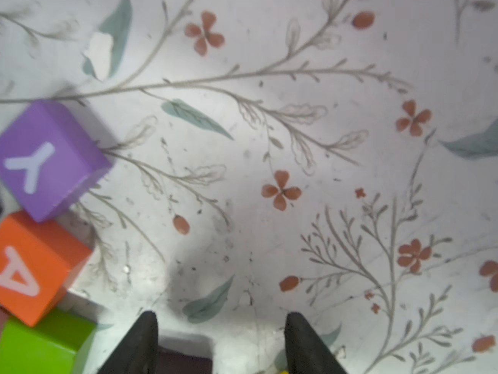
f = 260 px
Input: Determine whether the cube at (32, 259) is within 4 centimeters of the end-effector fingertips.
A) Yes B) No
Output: B) No
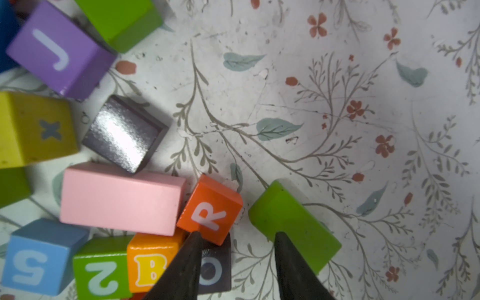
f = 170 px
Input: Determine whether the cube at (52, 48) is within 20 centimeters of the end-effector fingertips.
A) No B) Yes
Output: B) Yes
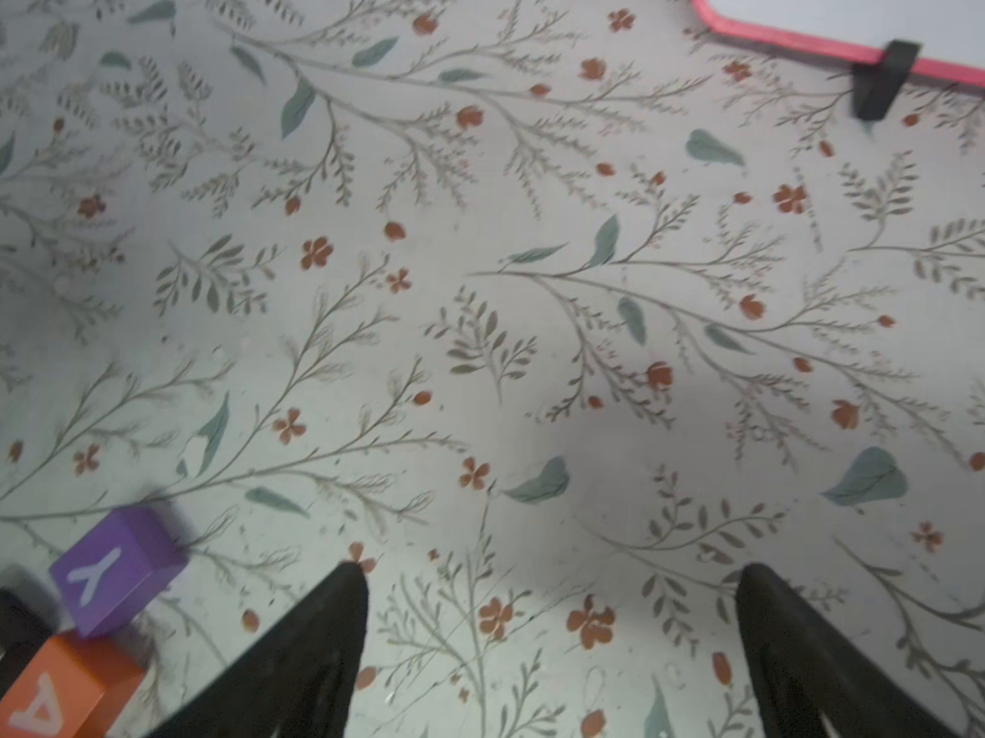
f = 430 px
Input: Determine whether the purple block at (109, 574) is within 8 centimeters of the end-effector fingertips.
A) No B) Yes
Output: A) No
